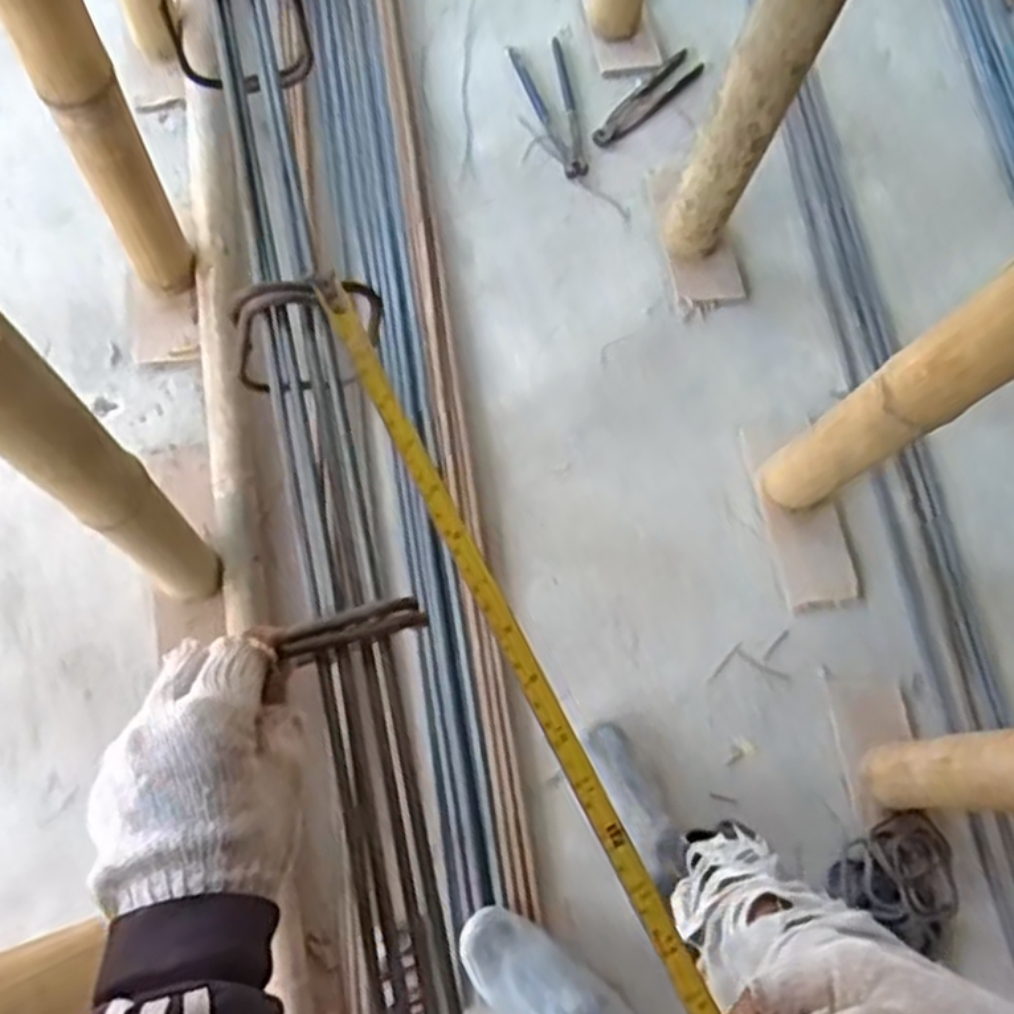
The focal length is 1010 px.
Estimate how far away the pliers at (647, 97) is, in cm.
162.9
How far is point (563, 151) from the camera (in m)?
1.604
